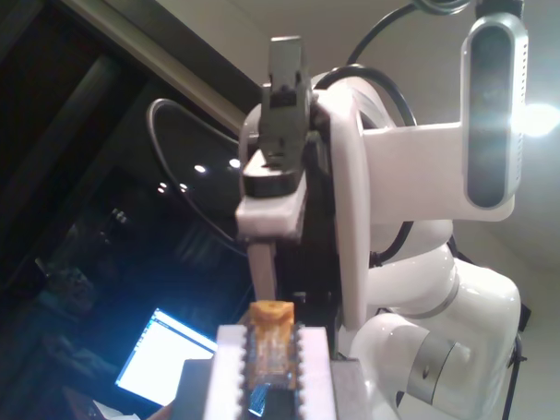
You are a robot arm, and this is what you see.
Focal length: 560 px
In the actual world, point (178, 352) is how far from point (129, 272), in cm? 91.1 centimetres
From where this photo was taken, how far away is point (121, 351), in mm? 3080 millimetres
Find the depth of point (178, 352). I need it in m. 2.418 metres
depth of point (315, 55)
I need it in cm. 306.6 centimetres
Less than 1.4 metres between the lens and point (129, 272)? No
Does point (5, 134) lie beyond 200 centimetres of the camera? Yes
